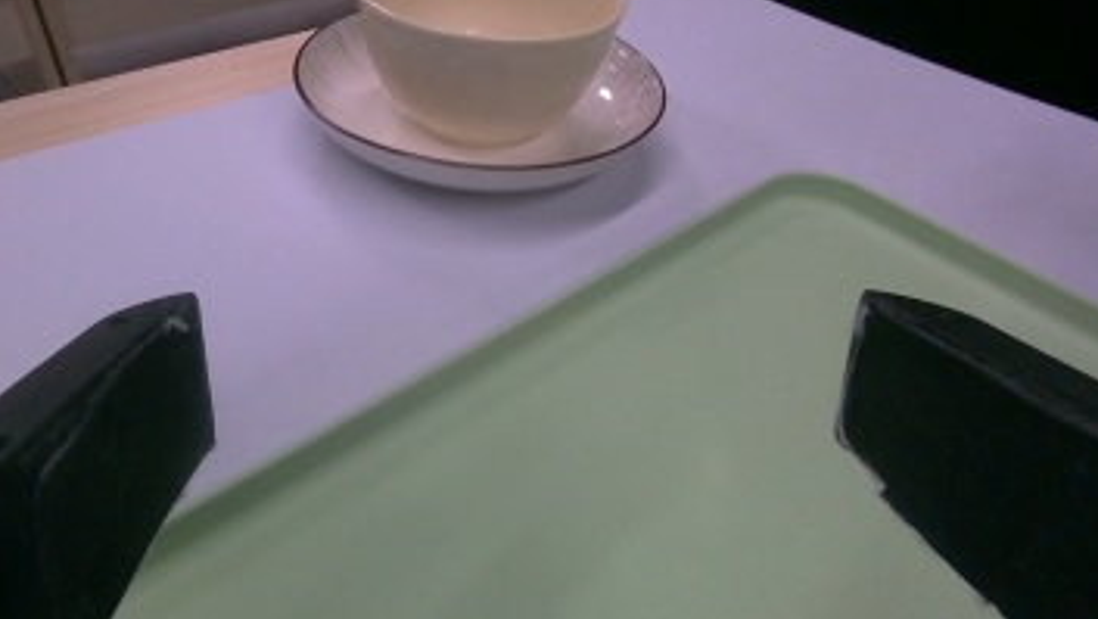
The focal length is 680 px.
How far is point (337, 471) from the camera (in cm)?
19.5
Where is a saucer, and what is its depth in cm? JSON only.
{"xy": [617, 110], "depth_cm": 34.6}
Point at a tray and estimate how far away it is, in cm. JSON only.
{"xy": [601, 489], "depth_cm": 19.7}
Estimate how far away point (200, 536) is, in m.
0.177
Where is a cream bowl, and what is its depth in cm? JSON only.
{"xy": [493, 17], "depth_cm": 36.0}
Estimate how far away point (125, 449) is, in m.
0.070
